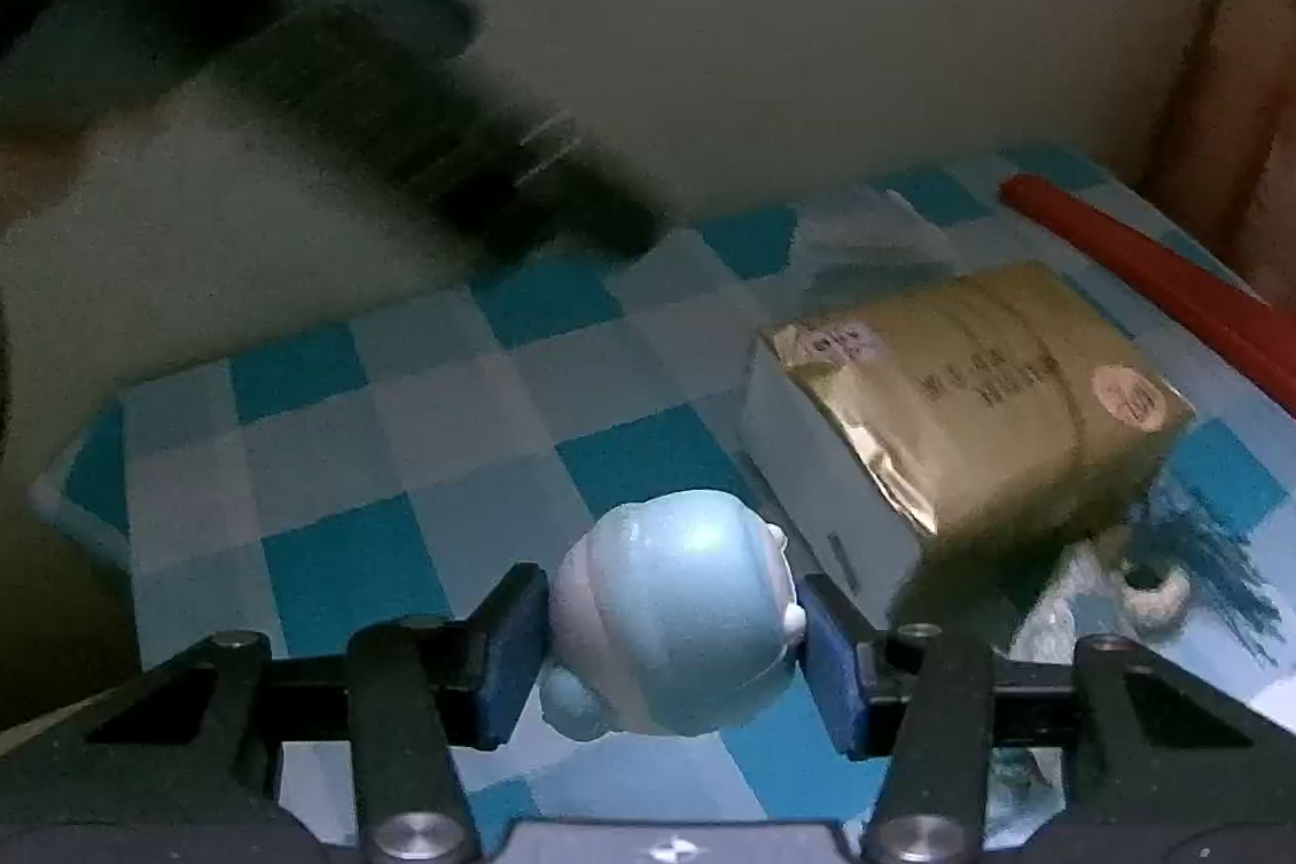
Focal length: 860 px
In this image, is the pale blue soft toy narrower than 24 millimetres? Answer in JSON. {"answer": false}
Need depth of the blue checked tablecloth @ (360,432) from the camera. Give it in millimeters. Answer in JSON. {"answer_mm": 304}
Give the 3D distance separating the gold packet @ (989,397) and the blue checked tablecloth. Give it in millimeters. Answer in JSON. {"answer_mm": 221}
